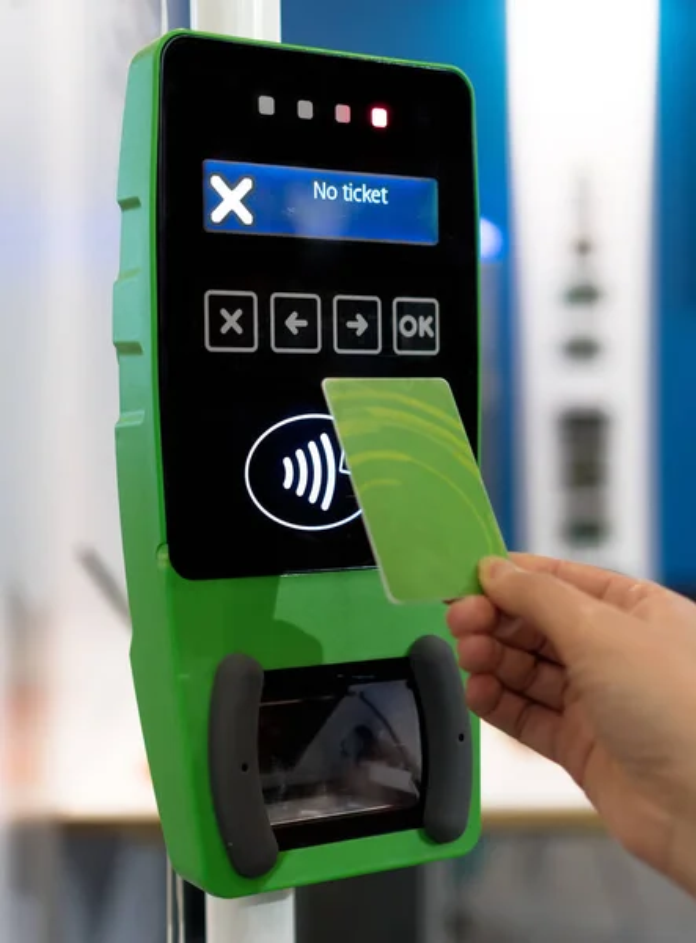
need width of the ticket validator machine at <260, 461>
approx. 5.2 inches
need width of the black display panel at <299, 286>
approx. 4.7 inches
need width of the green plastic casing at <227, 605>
approx. 5.9 inches
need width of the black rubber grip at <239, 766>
approx. 0.7 inches
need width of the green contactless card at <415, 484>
approx. 1.7 inches
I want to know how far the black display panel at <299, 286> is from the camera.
approx. 25.1 inches
